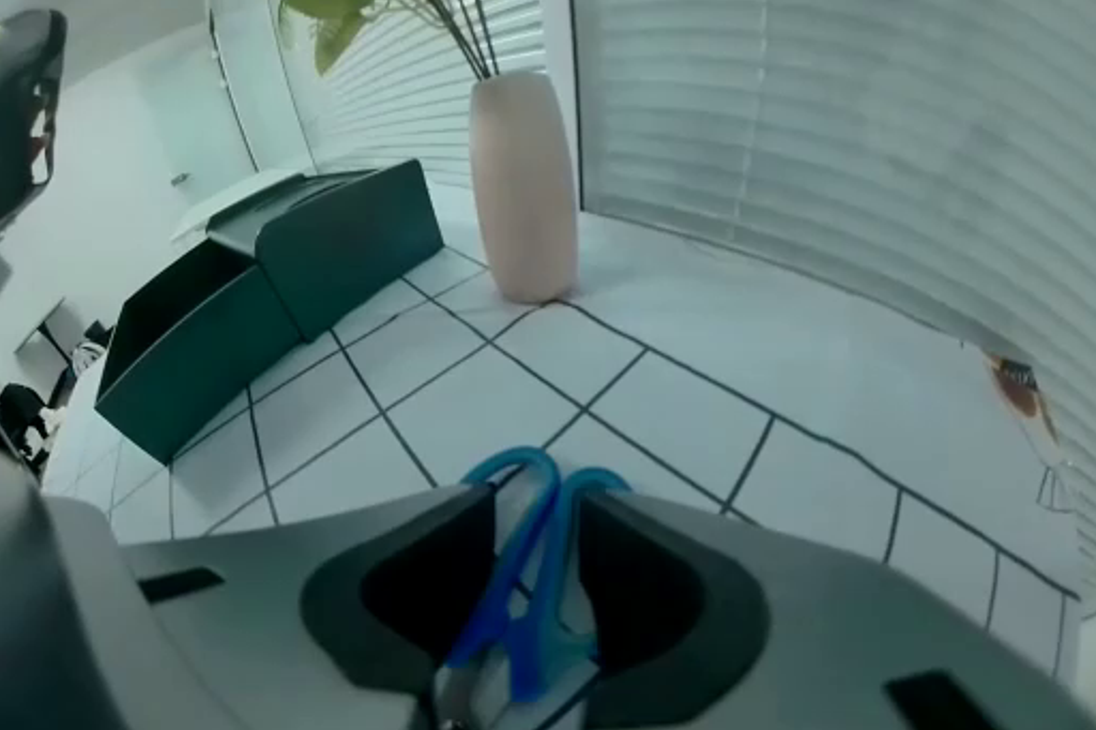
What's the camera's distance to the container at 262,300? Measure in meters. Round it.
0.16 meters
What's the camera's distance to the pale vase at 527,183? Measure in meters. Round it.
0.16 meters
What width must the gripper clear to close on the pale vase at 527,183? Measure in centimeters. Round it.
6 centimeters
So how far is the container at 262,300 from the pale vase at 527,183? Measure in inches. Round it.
7 inches
